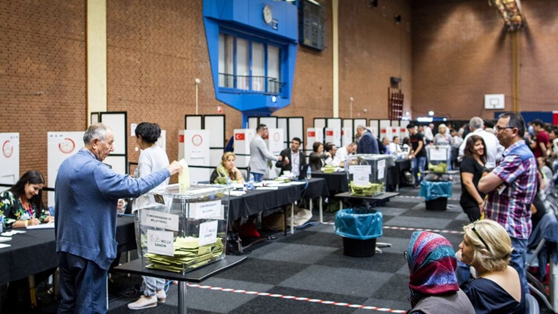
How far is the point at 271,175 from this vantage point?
10.6 metres

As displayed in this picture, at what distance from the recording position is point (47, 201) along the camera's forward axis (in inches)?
349

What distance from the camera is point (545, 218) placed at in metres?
4.41

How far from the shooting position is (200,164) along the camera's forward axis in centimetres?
1042

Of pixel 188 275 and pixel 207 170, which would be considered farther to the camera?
pixel 207 170

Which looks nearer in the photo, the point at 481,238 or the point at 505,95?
the point at 481,238

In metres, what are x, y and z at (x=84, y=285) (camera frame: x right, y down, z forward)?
(-1.14, 0.75, 3.26)

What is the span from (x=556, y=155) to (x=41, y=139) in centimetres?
896

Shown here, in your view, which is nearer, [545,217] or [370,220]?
[545,217]

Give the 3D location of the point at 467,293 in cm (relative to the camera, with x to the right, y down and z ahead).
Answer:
(86, 62, 249)

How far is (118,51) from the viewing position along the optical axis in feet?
34.9

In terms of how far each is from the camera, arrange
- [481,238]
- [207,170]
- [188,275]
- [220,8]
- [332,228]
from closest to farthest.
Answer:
[481,238], [188,275], [332,228], [207,170], [220,8]

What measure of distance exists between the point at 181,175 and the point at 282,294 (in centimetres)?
226

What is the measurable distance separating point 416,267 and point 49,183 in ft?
24.2

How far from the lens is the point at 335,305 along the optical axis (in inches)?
187

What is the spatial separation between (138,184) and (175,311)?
1.82 meters

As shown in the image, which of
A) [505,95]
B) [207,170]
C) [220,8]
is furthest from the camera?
[505,95]

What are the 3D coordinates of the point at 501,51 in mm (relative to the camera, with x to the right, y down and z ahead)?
(9575, -4503, 23983)

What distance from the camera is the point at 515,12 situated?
22299 millimetres

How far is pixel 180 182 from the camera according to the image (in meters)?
3.24

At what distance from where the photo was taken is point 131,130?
36.4 ft

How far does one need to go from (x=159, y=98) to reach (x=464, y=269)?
359 inches

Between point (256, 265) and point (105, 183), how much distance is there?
130 inches
